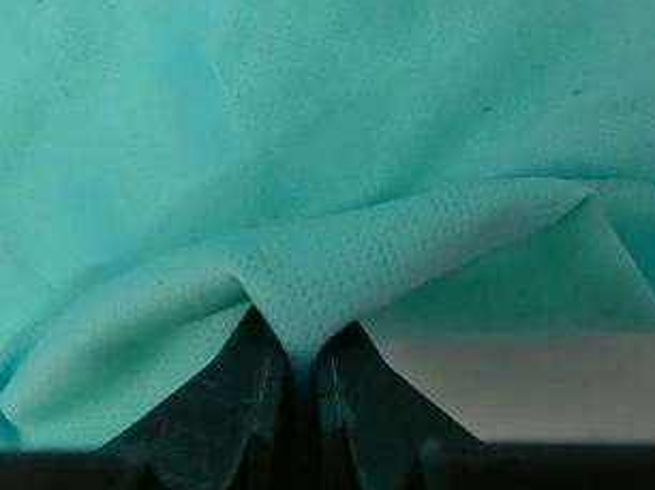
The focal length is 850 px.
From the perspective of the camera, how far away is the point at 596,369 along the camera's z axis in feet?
0.668

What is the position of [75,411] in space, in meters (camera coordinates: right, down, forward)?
(-0.057, 0.038, 0.192)

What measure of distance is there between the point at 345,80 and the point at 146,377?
0.080 m

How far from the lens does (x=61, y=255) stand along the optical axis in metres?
0.213

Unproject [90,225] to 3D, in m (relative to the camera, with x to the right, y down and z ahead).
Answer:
(-0.059, -0.005, 0.210)

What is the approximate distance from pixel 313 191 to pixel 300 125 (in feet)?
0.052

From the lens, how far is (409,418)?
0.089 m

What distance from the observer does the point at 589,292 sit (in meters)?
0.195

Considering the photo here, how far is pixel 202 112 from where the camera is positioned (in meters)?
0.201

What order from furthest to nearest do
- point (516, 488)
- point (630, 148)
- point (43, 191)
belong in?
point (43, 191) → point (630, 148) → point (516, 488)

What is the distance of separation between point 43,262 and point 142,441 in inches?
5.62

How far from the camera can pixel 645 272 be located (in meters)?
0.197

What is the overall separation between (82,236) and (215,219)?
0.036 meters

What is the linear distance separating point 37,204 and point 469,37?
116 mm

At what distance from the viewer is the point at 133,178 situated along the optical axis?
0.676ft

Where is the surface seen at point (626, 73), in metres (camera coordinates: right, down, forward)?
(0.066, -0.038, 0.187)

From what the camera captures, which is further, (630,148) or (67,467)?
(630,148)

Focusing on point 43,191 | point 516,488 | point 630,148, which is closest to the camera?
point 516,488

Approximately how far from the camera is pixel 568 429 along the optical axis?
207 mm

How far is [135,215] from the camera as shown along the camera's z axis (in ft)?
0.676

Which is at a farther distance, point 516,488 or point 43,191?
point 43,191

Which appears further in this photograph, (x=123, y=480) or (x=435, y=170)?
(x=435, y=170)

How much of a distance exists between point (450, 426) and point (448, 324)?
0.112 metres
